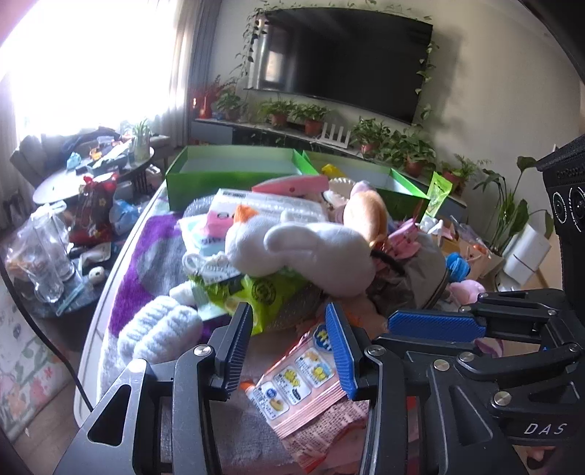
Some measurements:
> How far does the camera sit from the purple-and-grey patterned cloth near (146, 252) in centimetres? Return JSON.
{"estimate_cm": 26.2}
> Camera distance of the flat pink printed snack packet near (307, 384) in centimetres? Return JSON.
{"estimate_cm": 13.5}
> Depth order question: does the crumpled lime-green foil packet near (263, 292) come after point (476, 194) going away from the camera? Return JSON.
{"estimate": false}
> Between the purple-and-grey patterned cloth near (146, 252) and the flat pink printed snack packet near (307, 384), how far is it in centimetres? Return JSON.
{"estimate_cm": 25.9}
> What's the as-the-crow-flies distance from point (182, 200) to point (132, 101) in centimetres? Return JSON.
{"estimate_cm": 244.2}
